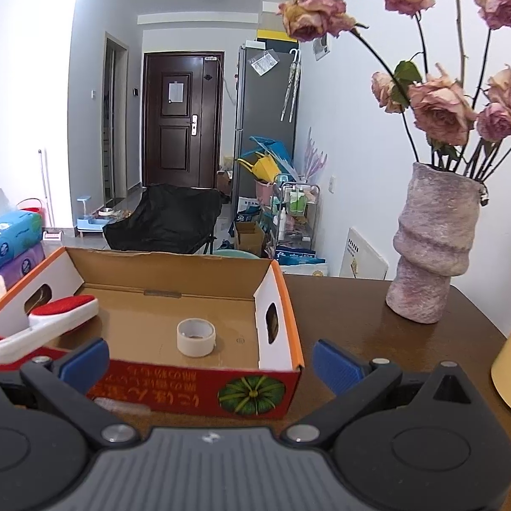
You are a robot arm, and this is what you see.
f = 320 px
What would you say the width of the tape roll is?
4.5 cm
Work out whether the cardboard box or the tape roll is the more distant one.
the cardboard box
